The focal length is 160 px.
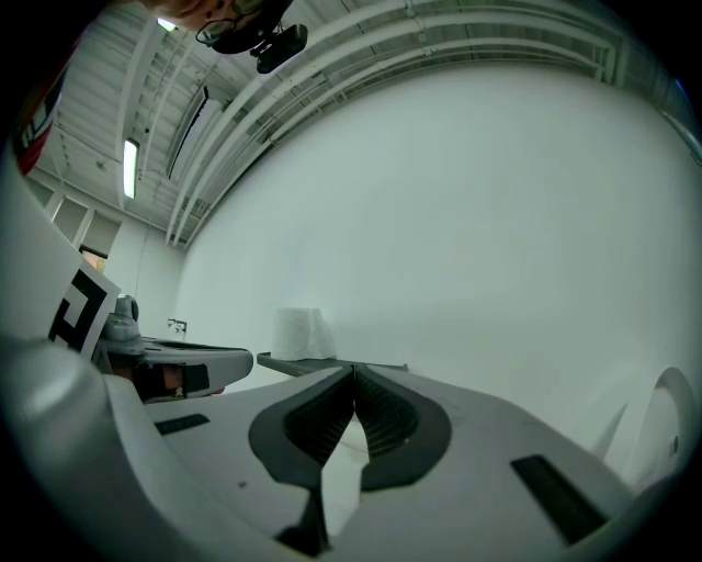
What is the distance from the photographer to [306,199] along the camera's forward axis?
1.916 feet

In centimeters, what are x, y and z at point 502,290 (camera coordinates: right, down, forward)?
(25.1, 1.6, 22.2)

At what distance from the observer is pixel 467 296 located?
24.9cm

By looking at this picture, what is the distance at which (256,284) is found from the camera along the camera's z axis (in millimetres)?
584

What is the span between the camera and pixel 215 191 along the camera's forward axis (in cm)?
157.9

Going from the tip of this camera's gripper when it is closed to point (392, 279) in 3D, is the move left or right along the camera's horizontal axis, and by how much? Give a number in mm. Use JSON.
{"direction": "right", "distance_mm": 85}

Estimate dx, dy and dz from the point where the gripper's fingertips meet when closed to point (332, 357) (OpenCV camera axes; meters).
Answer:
(-0.036, 0.111, 0.229)

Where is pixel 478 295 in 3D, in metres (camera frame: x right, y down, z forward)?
(0.212, 0.026, 0.240)

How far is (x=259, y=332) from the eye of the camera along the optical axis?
0.495 m

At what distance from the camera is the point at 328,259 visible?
0.428 metres

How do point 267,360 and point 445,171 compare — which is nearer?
point 267,360

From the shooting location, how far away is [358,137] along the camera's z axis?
570 mm

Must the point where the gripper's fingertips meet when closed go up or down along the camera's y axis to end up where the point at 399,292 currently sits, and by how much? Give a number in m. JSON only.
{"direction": "up", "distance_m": 0.030}

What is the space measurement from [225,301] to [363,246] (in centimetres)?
76.4

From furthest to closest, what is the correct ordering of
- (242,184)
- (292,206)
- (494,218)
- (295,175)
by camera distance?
1. (242,184)
2. (295,175)
3. (292,206)
4. (494,218)

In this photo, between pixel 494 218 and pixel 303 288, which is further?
pixel 303 288

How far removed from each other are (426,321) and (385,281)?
4.34 inches

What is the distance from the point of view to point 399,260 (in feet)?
1.081

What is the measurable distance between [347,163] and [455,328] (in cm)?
62.1

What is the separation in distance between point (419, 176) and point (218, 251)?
1325 millimetres

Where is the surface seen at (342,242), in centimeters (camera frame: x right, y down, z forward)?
(-2.6, -10.0, 42.0)

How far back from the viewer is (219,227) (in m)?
1.231

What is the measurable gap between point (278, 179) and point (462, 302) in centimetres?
105.2

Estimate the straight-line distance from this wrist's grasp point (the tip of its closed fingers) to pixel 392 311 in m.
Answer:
0.217

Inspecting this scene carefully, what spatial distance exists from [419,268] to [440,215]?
0.127 meters

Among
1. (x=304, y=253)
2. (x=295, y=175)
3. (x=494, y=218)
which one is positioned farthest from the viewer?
(x=295, y=175)
